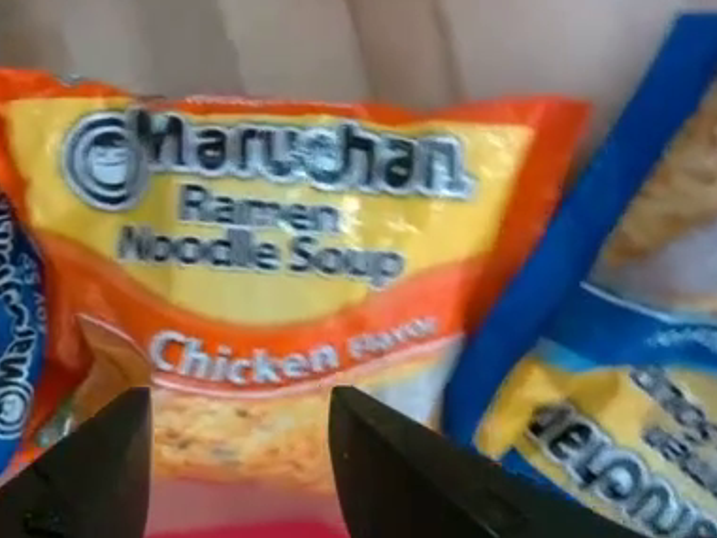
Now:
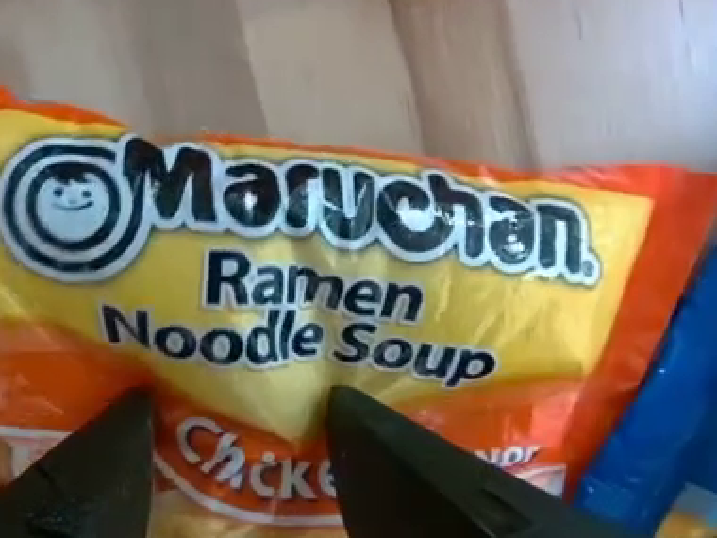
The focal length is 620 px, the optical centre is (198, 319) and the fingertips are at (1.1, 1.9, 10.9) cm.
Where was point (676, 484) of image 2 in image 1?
[534, 338]
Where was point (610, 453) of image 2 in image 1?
[494, 321]
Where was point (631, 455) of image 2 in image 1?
[510, 321]
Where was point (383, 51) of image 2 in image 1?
[333, 14]
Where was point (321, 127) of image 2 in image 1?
[283, 71]
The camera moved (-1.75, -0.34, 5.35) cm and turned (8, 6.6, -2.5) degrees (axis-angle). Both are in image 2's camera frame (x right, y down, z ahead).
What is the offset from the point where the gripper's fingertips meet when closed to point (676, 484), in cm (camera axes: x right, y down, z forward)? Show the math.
Match in image 1: (534, 338)
Lens distortion: small
With the camera's turn undone = (534, 338) rotated by (-8, -6.6, 2.5) degrees = (448, 435)
Parallax in x = 448 - 676 = -228 px
Pixels from centre = 448 - 198 = 250 px
Depth = (focal length × move right - pixels from centre × move ahead) / parallax = (620 × (-1.75) - 250 × 5.35) / (-228) = (-1085 - 1337.5) / (-228) = -2422.5 / (-228) = 10.6 cm
Right of the camera ≈ 8.3 cm
Down from the camera ≈ 2.9 cm
From the fingertips = (right, down, depth) - fingertips = (8.3, 2.9, 10.6) - (1.1, 1.9, 10.9) = (7.2, 1.0, -0.3) cm
Between the fingers? no
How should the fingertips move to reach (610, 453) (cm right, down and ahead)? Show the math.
Match in image 1: (494, 321)
Lens distortion: small
With the camera's turn undone = (494, 321) rotated by (-8, -6.6, 2.5) degrees = (411, 417)
Parallax in x = 411 - 610 = -199 px
Pixels from centre = 411 - 198 = 213 px
Depth = (focal length × move right - pixels from centre × move ahead) / parallax = (620 × (-1.75) - 213 × 5.35) / (-199) = (-1085 - 1139.55) / (-199) = -2224.55 / (-199) = 11.2 cm
Right of the camera = (x - centre x) × depth / focal length = (610 - 198) × 11.2 / 620 = 7.4 cm
Down from the camera = (y - centre y) × depth / focal length = (453 - 319) × 11.2 / 620 = 2.4 cm
From the fingertips = (right, down, depth) - fingertips = (7.4, 2.4, 11.2) - (1.1, 1.9, 10.9) = (6.3, 0.5, 0.3) cm
Between the fingers? no
